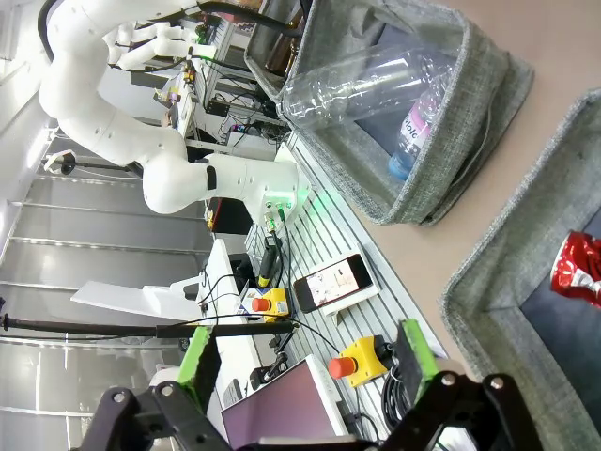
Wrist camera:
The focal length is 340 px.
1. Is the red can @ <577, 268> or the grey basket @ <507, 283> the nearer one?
the red can
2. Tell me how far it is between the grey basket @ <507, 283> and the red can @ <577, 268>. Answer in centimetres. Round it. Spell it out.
nine centimetres
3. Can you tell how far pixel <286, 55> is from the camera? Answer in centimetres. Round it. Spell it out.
sixty-five centimetres
